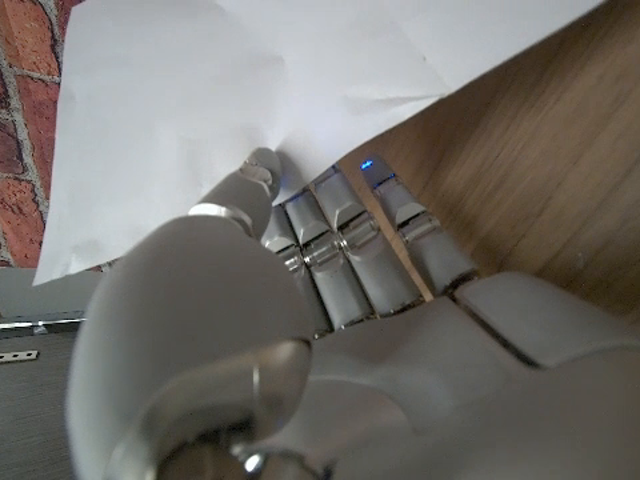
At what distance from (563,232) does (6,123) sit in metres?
0.707

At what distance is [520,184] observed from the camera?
0.147 metres

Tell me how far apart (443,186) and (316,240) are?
4.25 inches

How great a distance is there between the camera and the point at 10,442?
3.390 ft

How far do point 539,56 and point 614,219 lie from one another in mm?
76

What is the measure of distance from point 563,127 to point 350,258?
4.37 inches

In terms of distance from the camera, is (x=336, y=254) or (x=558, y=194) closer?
(x=336, y=254)

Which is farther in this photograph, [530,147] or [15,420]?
[15,420]

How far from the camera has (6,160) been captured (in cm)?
48.9

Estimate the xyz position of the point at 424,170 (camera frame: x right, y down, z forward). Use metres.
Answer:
(0.069, -0.043, 0.199)

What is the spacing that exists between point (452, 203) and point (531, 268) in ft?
0.178

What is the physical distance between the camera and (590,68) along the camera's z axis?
125 millimetres

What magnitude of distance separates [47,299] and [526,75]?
1869 mm

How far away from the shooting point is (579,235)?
12.7 cm

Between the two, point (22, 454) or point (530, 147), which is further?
point (22, 454)

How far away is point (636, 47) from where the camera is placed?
0.113 meters

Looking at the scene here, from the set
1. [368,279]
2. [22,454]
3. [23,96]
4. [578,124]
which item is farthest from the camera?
[22,454]

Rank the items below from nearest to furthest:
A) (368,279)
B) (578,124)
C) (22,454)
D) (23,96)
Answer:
(368,279), (578,124), (23,96), (22,454)

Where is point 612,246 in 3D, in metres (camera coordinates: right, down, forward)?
(0.116, 0.002, 0.118)

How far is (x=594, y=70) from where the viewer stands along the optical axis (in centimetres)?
12.4

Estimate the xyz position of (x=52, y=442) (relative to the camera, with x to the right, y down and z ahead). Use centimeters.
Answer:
(-96.4, 67.0, 104.8)

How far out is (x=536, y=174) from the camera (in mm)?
141

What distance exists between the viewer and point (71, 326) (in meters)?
1.424
